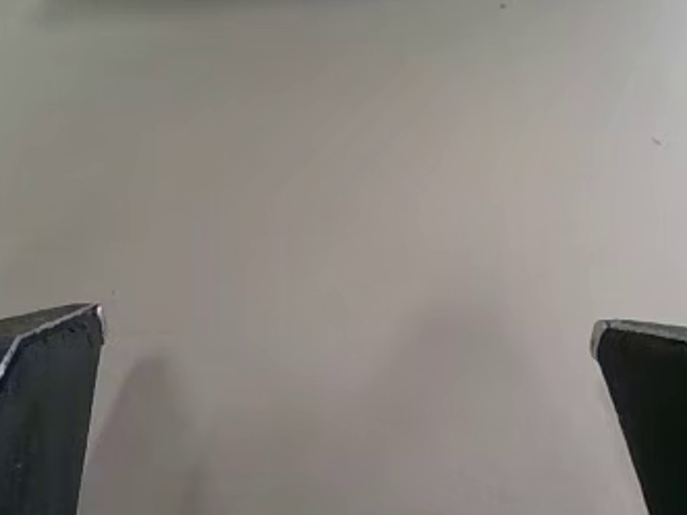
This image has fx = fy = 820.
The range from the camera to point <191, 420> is 4.4 inches.
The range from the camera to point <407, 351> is 4.7 inches.
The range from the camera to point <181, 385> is 4.6 inches.
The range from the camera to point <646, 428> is 3.6 inches.
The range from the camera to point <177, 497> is 4.2 inches.
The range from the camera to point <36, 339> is 3.0 inches.
